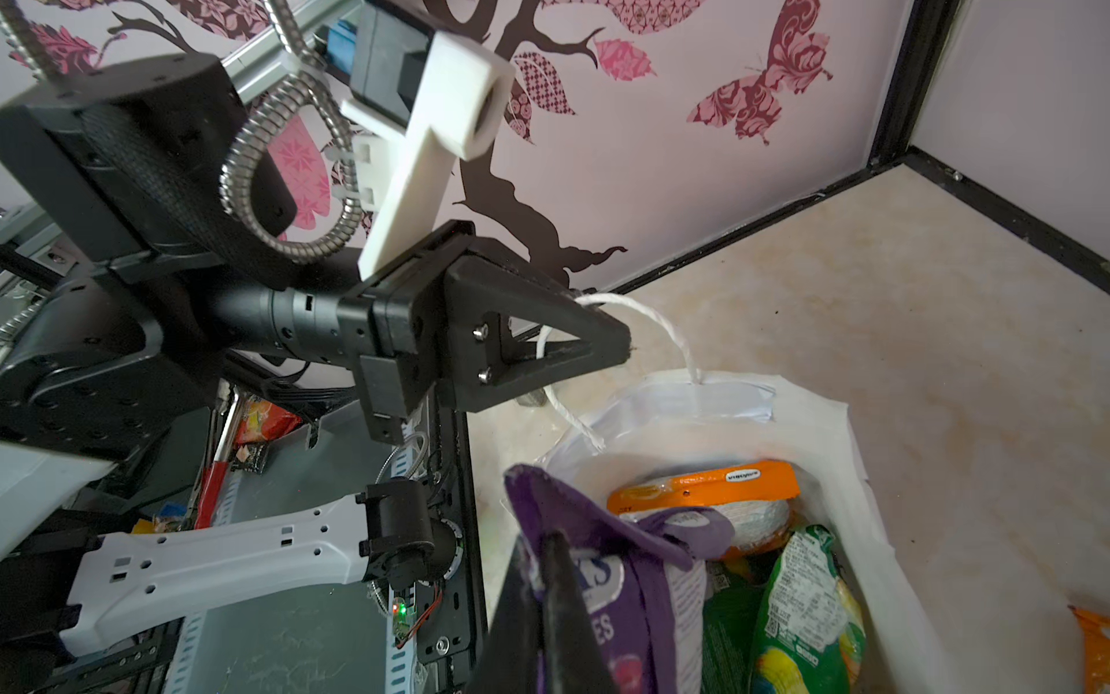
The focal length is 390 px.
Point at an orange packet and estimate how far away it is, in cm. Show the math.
Position in the image: (765, 480)
Endpoints: (611, 494), (795, 478)
Apparent size = √((795 − 611)² + (494 − 478)²) = 185 px
True size ≈ 13.0 cm
Depth = focal length × true size / apparent size = 390 × 13.0 / 185 = 27.4 cm
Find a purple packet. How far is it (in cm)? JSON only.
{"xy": [637, 562], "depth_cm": 10.7}
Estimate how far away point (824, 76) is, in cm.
49.6
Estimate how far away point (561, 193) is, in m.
0.538
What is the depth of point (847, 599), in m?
0.239
